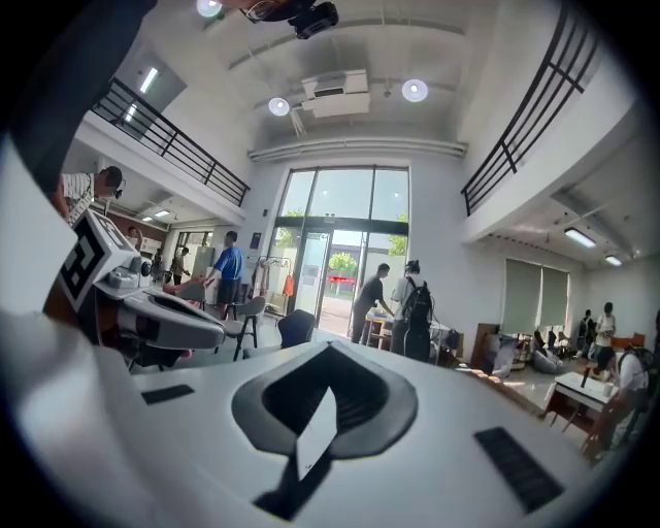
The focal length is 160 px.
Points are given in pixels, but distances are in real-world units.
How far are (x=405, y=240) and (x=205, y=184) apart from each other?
5.152m

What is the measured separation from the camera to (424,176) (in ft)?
10.643

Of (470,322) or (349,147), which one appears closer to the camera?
(470,322)

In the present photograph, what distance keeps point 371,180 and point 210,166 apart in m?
4.272

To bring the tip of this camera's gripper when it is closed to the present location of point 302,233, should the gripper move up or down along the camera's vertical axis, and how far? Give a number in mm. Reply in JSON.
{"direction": "up", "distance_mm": 857}

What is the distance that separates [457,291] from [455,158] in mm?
3512

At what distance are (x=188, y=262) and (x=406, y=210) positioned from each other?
6942 millimetres

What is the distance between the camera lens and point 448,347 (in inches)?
92.83

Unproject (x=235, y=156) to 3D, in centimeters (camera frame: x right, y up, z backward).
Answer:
(-285.2, 323.5, -360.8)

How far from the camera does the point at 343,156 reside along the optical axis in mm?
3778

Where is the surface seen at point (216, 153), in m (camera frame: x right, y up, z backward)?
(-3.090, 2.997, -3.032)

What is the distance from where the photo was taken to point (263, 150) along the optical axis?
154.84 inches

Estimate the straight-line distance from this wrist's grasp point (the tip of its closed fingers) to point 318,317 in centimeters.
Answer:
362.6

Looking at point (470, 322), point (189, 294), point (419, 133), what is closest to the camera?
point (189, 294)

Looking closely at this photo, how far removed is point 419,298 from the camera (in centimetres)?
159.1

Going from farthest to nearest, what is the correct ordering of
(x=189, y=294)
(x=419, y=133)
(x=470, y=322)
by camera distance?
(x=419, y=133), (x=470, y=322), (x=189, y=294)

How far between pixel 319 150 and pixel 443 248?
13.488ft

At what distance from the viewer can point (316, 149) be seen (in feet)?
12.223

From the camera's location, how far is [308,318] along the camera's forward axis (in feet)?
4.307

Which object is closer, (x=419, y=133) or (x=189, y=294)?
(x=189, y=294)

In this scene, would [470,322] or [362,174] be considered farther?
[362,174]

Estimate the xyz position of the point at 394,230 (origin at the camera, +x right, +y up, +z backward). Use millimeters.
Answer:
(1432, 808, -3395)

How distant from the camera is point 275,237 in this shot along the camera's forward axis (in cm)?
405.6

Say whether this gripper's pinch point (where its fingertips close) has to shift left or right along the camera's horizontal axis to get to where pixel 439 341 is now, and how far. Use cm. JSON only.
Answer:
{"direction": "right", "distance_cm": 157.5}

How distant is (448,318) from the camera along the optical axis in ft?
8.821

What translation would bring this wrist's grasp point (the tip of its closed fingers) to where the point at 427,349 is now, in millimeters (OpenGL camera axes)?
(1077, -886, -1361)

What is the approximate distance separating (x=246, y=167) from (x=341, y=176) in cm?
302.6
